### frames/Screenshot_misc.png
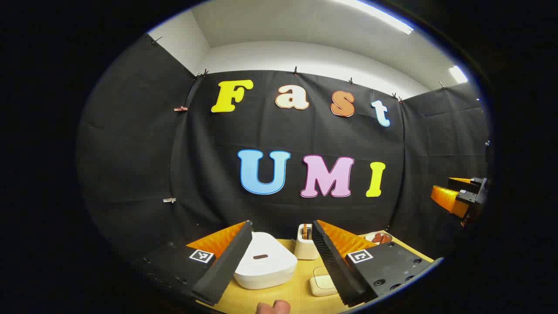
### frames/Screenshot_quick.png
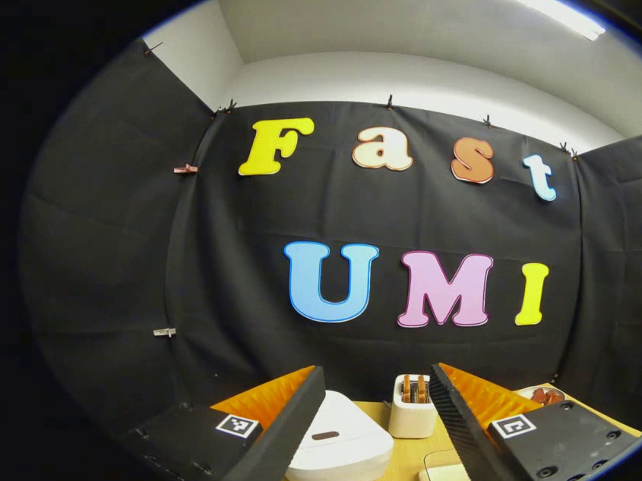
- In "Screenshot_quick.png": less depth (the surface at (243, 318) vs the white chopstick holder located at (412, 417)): the white chopstick holder located at (412, 417)
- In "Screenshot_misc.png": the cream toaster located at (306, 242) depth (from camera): 514 mm
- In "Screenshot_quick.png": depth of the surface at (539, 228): 709 mm
